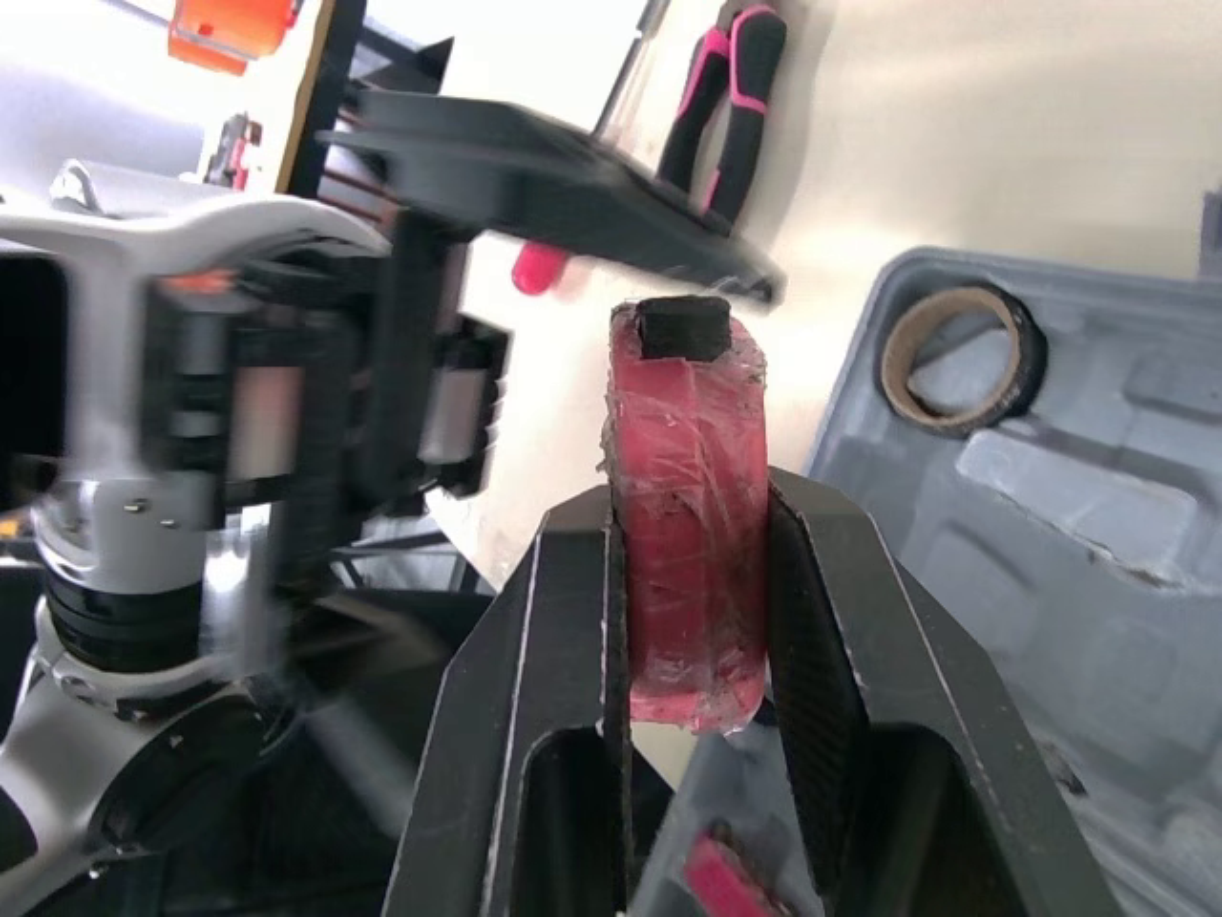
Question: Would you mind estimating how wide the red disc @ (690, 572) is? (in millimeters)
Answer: About 17mm across.

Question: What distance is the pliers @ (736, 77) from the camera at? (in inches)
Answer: Close to 11.0in.

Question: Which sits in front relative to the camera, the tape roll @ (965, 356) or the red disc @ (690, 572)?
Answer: It's the red disc.

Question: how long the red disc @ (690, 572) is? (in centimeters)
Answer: Looks like 5.1cm.

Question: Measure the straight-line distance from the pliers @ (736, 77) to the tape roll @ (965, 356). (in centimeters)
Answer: Close to 14.8cm.

